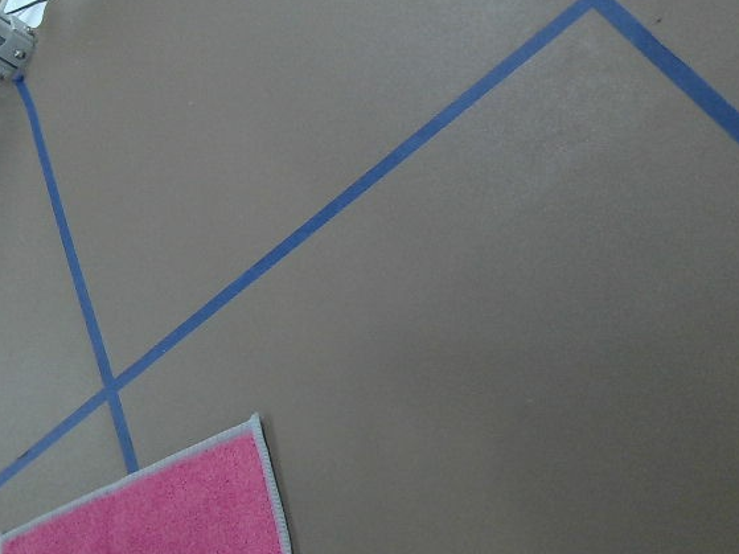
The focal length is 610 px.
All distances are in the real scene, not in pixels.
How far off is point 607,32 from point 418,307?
178 millimeters.

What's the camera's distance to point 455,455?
303 millimeters.

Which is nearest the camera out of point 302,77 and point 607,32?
Point 607,32.

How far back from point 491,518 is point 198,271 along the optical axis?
134 millimeters.

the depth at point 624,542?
258 millimeters.

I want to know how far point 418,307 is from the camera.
334 millimeters.

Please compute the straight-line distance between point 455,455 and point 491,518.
34 millimeters.

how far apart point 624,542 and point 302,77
339 millimeters.

